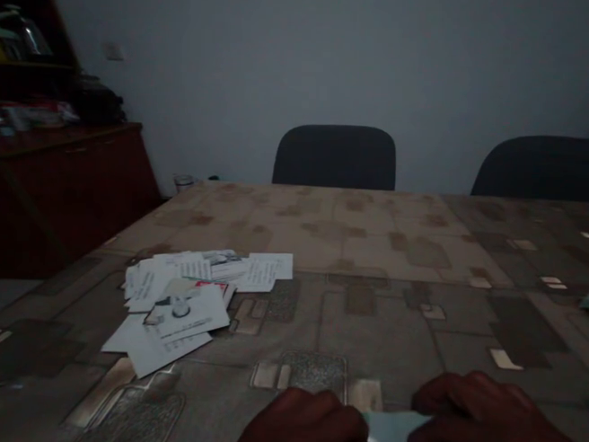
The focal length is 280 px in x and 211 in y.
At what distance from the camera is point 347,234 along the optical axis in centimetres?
52.4

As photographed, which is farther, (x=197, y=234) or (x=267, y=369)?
(x=197, y=234)

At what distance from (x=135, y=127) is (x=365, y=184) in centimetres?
142.2

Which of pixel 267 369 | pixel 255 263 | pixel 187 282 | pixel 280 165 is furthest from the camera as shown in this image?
pixel 280 165

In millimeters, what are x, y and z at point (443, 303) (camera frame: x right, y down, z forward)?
(193, 141, 367)

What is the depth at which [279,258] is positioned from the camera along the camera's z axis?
456mm

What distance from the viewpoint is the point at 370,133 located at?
2.930ft

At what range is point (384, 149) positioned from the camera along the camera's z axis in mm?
887

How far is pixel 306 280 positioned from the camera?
411mm

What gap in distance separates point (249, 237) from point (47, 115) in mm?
1402

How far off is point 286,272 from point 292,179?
0.564 meters

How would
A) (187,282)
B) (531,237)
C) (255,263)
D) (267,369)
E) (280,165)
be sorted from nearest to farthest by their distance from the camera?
1. (267,369)
2. (187,282)
3. (255,263)
4. (531,237)
5. (280,165)

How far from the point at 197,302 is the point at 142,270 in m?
0.117

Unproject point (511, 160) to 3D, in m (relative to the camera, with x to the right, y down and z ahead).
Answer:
(1.194, -0.439, 1.465)

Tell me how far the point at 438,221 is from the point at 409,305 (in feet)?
0.976

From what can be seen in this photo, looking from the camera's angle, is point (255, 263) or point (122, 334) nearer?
point (122, 334)

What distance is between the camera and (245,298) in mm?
376

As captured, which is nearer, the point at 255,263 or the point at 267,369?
the point at 267,369

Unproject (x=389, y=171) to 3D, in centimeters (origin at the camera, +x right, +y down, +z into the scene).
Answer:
(31.1, -21.7, 89.3)

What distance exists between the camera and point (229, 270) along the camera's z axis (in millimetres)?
418

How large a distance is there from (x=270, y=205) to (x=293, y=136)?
43.6 centimetres

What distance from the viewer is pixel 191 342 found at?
0.314 metres

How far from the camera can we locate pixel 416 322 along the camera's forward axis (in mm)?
341
